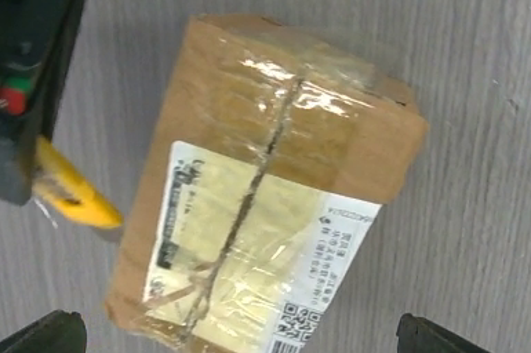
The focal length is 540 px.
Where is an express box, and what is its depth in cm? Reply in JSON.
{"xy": [265, 192], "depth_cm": 17.6}
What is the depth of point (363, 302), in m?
0.282
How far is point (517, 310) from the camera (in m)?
0.254
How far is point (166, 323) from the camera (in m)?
0.207
